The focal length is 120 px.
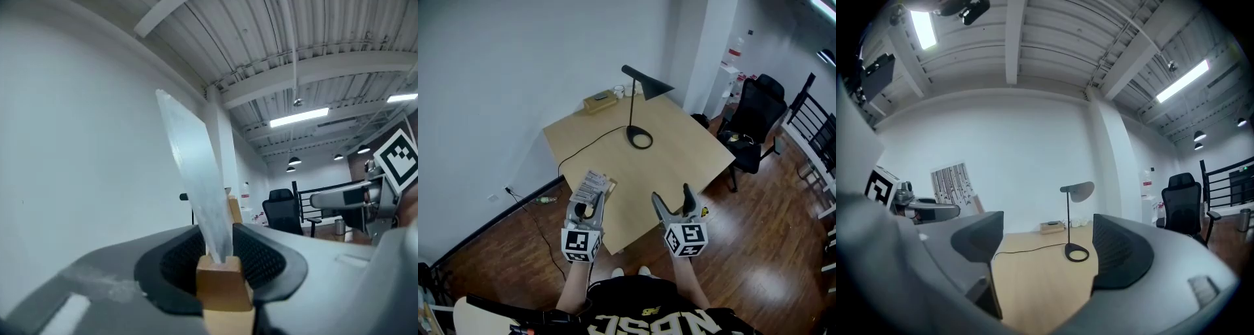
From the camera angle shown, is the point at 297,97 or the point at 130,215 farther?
the point at 297,97

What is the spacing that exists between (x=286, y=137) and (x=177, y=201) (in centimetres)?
412.5

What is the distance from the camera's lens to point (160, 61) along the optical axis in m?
1.01

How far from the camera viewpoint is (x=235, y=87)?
177.5 centimetres

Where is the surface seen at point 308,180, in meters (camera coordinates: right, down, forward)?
(3.627, 0.516, 3.679)

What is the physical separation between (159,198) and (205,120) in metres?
1.30

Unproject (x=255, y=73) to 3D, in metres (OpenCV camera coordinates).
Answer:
(0.745, -1.516, 1.580)

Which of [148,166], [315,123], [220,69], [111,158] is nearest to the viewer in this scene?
[111,158]

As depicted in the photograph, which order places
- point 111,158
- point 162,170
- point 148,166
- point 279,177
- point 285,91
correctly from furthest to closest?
point 279,177, point 285,91, point 162,170, point 148,166, point 111,158

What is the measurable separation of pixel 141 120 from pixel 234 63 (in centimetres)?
155.5

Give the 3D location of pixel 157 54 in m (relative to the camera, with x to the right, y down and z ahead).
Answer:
(-0.562, -1.187, 0.953)

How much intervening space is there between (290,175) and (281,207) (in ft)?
11.03

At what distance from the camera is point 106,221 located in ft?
1.94

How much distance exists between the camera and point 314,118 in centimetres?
239.5

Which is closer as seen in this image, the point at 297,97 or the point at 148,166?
the point at 148,166

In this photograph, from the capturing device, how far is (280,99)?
208.8 cm

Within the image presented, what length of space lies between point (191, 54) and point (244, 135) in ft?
8.32

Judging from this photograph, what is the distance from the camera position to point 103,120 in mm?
641

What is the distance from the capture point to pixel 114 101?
702 millimetres

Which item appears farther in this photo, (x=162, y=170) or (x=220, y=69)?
(x=220, y=69)

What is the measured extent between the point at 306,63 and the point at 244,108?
1489mm

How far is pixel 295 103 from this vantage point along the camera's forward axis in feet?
5.07

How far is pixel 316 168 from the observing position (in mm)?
3567
